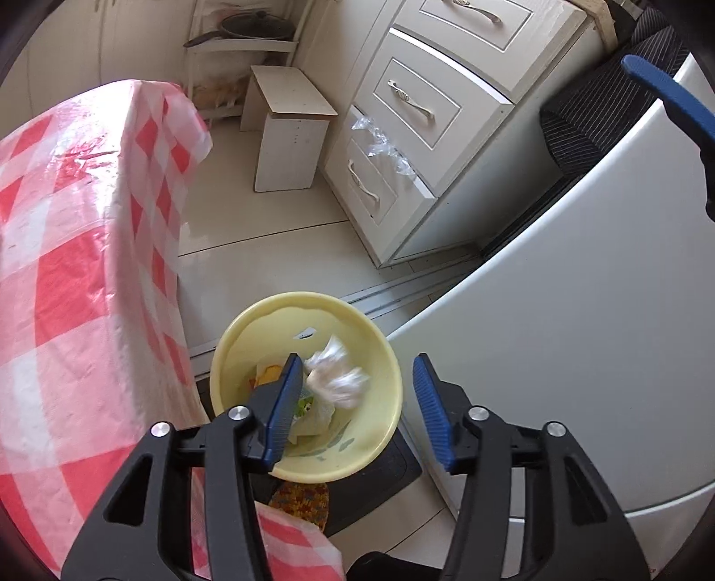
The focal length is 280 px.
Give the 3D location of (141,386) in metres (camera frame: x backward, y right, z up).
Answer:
(-0.086, -0.092, -0.041)

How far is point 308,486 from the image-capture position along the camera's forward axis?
1.241 ft

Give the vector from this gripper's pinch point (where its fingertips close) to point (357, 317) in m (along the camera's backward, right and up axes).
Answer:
(-0.200, 0.002, 0.003)

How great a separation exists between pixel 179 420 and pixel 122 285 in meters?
0.107

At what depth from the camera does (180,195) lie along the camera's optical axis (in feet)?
1.225

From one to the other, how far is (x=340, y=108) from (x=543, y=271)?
2.019ft

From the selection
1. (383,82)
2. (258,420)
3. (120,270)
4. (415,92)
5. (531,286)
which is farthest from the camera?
(383,82)

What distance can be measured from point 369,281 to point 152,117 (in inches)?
23.32

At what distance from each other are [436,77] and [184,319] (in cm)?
65.5

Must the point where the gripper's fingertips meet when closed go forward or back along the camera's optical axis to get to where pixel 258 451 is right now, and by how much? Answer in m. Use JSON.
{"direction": "back", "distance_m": 0.066}

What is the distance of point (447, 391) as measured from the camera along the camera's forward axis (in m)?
0.090

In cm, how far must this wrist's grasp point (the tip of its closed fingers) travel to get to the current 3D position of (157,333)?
18.5

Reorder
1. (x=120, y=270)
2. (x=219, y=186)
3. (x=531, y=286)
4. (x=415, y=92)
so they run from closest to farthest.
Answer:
(x=120, y=270) < (x=531, y=286) < (x=415, y=92) < (x=219, y=186)

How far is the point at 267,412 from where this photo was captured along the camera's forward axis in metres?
0.079

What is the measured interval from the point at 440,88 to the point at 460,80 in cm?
4.3

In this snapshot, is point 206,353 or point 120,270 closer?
point 120,270

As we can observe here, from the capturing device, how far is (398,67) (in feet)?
1.312

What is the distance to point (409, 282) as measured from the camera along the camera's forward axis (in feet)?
2.469

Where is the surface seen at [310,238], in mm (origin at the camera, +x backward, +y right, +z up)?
(-692, -115, 132)

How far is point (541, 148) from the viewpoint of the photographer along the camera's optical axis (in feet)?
1.280

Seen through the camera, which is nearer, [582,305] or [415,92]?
[582,305]

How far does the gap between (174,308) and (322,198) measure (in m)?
0.574

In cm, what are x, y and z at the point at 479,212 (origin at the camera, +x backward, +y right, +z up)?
(-59.2, 29.5, 18.7)

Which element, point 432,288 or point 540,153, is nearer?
point 540,153

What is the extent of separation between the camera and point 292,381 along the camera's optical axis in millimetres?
101

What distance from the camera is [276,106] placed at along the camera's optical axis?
0.506 meters

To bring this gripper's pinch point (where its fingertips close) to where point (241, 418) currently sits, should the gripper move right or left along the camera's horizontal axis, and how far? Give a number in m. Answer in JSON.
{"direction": "left", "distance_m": 0.035}
